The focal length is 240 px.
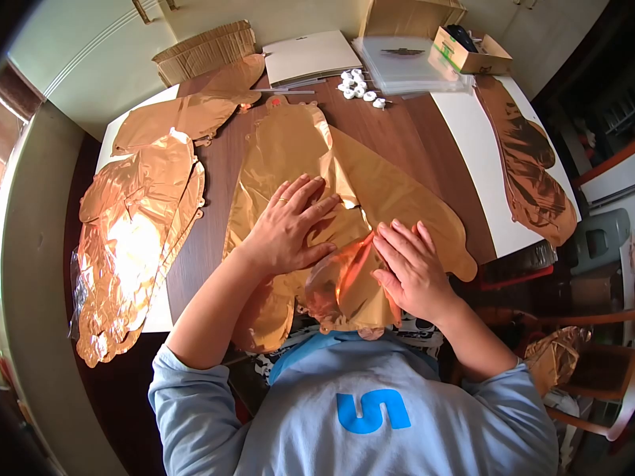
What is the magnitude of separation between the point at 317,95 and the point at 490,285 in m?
0.667

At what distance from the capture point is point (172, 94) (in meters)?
0.451

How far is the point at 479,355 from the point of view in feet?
0.857

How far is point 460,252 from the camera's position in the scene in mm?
333

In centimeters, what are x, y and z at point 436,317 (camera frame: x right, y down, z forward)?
(15.6, 10.7, 28.2)

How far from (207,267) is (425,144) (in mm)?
418

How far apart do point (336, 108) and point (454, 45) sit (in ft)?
1.133

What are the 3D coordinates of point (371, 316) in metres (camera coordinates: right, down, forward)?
(0.073, 0.109, 0.318)

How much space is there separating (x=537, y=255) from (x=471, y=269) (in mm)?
503

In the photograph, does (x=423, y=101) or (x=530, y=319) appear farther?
(x=530, y=319)

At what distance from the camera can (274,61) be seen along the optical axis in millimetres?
422

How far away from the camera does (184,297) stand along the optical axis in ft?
1.137

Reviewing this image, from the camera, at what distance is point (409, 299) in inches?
11.45

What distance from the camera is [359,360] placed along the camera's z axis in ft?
1.218

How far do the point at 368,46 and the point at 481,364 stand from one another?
0.672 m

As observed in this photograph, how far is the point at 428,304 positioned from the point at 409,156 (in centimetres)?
24.0

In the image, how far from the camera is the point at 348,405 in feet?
0.755

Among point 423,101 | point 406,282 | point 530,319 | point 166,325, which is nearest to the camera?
point 406,282

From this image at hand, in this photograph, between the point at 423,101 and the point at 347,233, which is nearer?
the point at 347,233

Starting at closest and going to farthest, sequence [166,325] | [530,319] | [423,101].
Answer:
1. [166,325]
2. [423,101]
3. [530,319]

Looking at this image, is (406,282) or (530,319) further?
(530,319)

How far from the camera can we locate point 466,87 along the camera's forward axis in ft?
1.297

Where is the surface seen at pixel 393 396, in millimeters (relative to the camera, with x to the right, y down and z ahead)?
(83, 183, 227)
